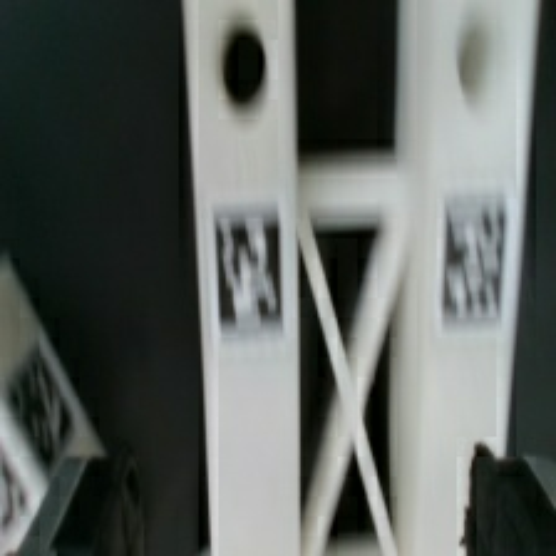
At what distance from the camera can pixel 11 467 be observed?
0.124 meters

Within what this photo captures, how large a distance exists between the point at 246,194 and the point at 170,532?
0.315 ft

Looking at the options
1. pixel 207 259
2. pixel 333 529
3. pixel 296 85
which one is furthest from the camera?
pixel 333 529

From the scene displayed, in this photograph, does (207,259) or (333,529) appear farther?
(333,529)

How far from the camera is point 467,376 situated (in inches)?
5.10

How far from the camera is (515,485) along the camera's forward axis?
7.1 centimetres

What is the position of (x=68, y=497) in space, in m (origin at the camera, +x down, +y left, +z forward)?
(0.023, 0.038, 0.071)

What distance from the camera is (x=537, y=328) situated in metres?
0.160

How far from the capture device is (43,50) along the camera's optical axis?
13.4 cm

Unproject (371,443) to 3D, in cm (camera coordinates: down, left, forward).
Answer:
(4.0, -3.7, 16.3)

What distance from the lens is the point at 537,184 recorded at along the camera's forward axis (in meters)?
0.151

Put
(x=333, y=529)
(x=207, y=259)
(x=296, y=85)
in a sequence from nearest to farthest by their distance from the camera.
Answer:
(x=207, y=259) < (x=296, y=85) < (x=333, y=529)

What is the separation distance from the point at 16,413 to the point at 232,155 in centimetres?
8.4

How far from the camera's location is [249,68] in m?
0.135

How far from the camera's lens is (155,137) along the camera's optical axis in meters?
0.140

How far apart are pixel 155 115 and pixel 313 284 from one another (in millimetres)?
66

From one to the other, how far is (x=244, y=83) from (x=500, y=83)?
0.261 ft

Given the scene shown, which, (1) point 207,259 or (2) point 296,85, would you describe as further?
(2) point 296,85

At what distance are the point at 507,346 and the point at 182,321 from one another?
0.374 ft

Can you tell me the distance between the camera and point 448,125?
116 mm

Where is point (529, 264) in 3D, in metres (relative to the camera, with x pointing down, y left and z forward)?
(-0.002, -0.098, 0.156)

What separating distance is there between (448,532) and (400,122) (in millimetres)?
83

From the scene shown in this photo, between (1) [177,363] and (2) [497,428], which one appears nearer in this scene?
(2) [497,428]
